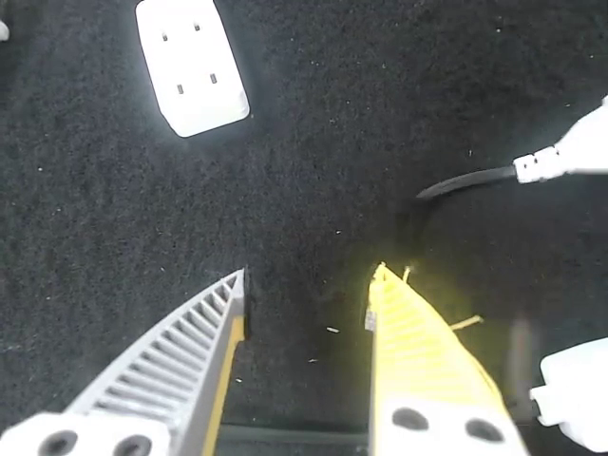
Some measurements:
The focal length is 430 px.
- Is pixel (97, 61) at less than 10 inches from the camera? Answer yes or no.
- Yes.
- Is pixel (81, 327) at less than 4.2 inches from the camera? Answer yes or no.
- No.
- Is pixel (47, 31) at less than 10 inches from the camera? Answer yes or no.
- Yes.
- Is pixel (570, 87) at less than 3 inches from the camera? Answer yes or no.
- No.
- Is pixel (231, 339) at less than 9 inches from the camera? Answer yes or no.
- Yes.
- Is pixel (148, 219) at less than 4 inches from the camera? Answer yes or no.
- No.
